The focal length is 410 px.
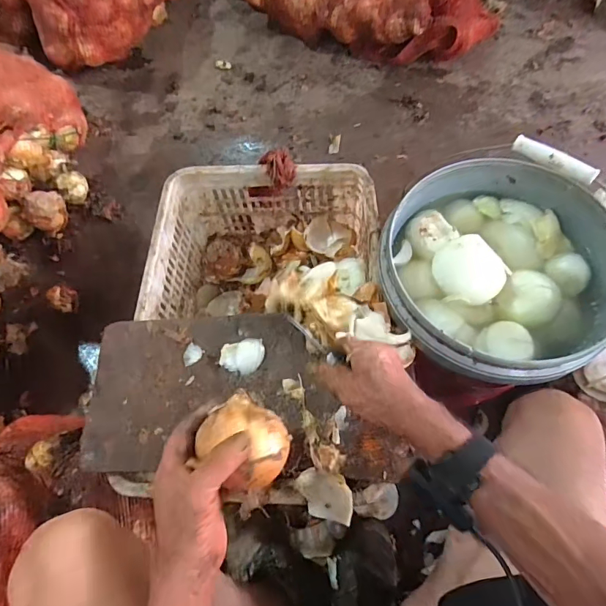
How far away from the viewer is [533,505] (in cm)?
31.7

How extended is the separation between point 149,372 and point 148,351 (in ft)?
0.092

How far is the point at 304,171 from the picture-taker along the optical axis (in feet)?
2.285

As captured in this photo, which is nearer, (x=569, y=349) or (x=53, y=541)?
(x=53, y=541)

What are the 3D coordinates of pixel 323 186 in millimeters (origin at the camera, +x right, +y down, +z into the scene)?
(35, -203, 724)

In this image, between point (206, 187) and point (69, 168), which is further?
point (69, 168)

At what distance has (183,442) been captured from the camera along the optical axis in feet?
1.289

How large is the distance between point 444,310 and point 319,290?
176mm

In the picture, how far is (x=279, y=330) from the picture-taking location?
562 millimetres

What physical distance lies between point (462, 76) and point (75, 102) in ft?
3.293

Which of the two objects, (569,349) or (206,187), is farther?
(206,187)

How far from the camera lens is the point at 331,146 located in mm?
1050

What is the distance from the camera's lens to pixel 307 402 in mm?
517

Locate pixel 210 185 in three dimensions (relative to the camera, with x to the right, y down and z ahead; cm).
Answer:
(-16.4, -20.8, 73.2)

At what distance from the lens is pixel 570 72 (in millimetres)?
1084

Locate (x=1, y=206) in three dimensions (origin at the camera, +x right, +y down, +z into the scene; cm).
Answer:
(-50.9, -16.2, 69.7)

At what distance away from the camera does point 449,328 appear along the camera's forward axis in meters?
0.564

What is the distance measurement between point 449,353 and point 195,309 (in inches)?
19.34

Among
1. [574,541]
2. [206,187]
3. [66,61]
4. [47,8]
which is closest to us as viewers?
[574,541]

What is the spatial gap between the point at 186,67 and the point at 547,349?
119.1 cm

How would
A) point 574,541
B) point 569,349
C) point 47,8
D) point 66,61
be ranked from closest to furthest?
point 574,541 → point 569,349 → point 47,8 → point 66,61

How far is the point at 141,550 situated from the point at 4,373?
0.651m

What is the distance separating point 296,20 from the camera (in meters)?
1.138
